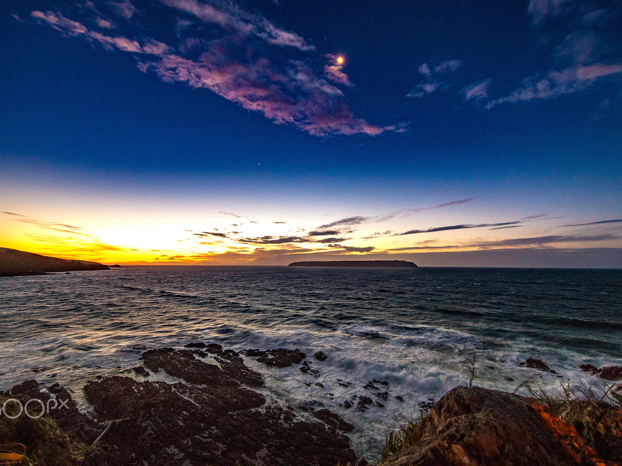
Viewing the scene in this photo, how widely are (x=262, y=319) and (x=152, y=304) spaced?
17446mm

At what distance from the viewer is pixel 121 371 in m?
10.9

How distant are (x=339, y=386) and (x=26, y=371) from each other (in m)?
13.5

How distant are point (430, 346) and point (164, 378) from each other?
46.6 feet

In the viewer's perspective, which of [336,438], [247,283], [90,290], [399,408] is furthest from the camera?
[247,283]

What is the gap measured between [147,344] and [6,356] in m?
5.99

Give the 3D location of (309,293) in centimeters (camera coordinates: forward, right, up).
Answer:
(4292, -30, -1076)

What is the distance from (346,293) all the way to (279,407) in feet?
116

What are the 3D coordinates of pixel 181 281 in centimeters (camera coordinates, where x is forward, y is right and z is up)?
(7056, -3667, -1425)

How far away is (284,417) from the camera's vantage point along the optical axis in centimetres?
819

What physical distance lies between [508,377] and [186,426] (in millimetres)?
13287

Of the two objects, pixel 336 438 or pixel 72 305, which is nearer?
pixel 336 438

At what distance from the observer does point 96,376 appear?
1028cm

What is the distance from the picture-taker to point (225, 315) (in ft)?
79.6

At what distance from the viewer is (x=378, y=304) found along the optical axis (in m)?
31.5

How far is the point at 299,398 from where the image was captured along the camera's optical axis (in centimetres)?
937

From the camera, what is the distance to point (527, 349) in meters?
15.0

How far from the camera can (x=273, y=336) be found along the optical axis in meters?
16.8

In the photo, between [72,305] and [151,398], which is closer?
[151,398]

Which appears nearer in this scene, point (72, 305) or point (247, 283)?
point (72, 305)

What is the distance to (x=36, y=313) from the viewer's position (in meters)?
23.4

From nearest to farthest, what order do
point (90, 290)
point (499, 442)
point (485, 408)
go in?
point (499, 442), point (485, 408), point (90, 290)

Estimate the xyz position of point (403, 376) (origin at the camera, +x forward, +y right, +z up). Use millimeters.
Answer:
(11331, 4196, -6600)
